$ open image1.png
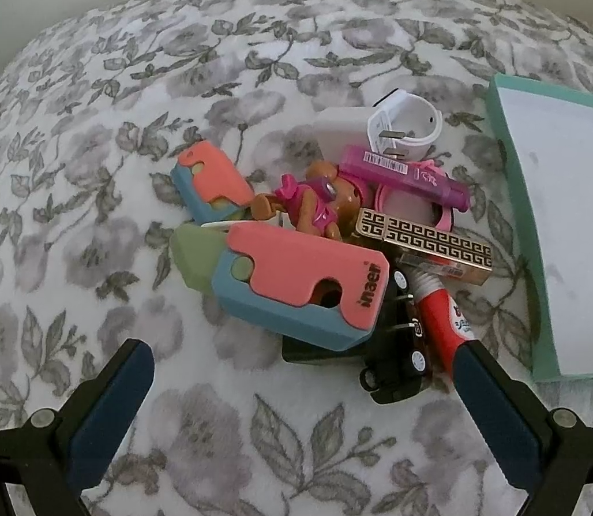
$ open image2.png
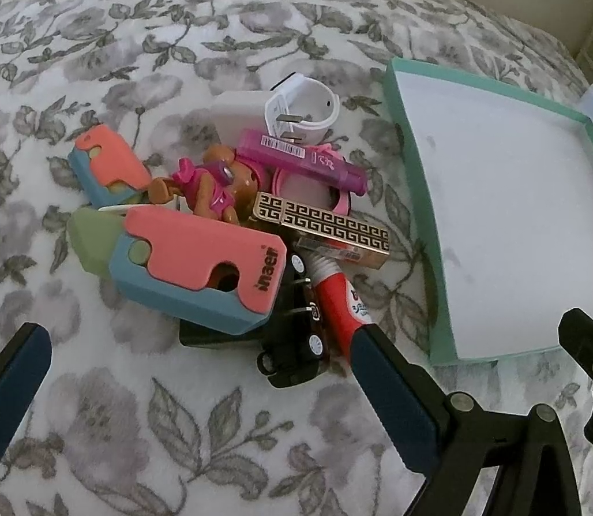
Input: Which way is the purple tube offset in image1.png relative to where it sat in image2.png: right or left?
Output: Right.
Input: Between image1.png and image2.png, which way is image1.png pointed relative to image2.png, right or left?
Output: Left.
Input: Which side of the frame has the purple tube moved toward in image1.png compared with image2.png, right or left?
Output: Right.
